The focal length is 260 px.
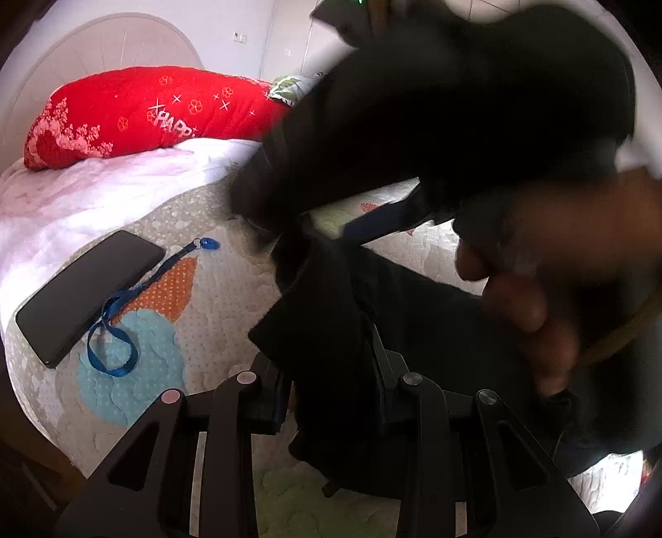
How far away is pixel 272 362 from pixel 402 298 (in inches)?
4.42

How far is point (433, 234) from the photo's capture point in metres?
0.347

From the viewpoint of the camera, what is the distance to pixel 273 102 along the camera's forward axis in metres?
0.577

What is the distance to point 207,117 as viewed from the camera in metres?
0.503

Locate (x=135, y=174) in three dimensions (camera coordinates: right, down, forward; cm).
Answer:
(-37.5, -18.8, 36.8)

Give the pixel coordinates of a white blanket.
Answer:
[83,198]

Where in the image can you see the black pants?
(331, 331)

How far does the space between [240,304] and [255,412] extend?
12.5cm

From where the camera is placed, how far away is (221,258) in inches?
8.68

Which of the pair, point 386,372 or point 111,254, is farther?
point 111,254

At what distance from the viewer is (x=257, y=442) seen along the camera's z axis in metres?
0.108

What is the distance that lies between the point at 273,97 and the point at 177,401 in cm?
73.3

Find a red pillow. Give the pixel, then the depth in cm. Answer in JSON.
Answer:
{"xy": [145, 111], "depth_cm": 40.4}

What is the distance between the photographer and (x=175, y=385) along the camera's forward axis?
0.119 m

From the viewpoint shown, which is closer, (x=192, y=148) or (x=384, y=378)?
(x=384, y=378)

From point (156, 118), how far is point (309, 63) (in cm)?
192.1

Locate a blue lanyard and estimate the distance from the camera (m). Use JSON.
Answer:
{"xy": [118, 301], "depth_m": 0.145}

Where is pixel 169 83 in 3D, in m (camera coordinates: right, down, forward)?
(-0.394, -0.468, 0.414)

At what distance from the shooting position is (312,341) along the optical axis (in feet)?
0.276

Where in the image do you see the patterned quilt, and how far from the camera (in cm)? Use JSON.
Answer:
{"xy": [224, 289], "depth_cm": 19.0}

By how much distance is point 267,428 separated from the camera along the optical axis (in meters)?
0.065

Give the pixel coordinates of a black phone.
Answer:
(87, 298)
